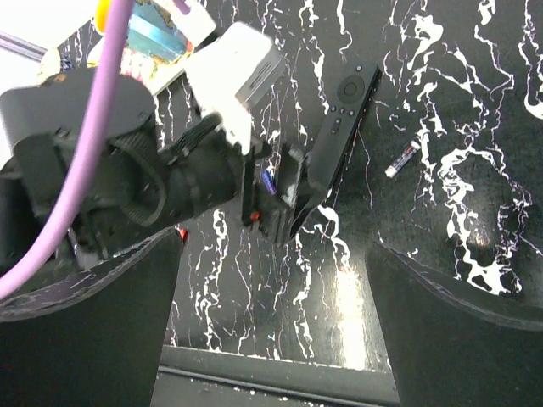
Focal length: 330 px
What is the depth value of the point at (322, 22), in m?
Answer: The point at (322, 22) sits about 0.415 m away.
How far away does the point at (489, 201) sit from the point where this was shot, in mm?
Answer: Maybe 302 mm.
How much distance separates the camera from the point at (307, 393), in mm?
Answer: The depth is 394 mm.
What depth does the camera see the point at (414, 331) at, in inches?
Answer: About 3.9 in from the camera.
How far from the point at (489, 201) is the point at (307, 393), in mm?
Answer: approx 292 mm
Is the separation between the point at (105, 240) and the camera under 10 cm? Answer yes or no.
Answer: no
